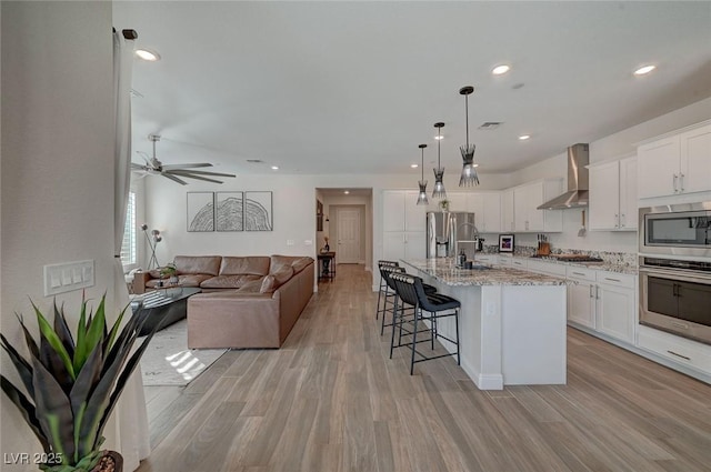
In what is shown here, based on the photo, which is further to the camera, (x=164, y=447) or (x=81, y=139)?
(x=164, y=447)

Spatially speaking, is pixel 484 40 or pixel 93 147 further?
pixel 484 40

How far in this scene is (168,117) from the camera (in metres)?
3.27

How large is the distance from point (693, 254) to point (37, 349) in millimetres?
4435

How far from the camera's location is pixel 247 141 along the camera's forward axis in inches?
164

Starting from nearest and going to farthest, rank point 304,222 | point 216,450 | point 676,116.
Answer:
point 216,450 < point 676,116 < point 304,222

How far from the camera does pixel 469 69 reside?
7.62 ft

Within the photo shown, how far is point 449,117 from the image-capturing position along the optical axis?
129 inches

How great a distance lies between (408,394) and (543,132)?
3.74 m

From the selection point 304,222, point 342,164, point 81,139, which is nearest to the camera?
point 81,139

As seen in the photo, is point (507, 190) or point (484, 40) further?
point (507, 190)

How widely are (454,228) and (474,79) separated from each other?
3782 mm

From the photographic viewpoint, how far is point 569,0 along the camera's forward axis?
1.64 meters

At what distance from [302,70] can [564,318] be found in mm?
3065

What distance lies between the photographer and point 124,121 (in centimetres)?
166

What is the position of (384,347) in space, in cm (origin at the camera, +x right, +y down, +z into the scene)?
(35, 130, 336)

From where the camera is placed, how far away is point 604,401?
2.26 metres

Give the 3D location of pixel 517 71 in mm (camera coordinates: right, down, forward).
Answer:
(1332, -1355, 2359)

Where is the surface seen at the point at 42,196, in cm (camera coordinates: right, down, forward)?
(-125, -16, 115)

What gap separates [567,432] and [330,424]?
159 cm

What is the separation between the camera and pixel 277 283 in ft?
11.8

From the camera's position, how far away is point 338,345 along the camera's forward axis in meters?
3.39

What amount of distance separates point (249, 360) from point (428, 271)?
2129mm
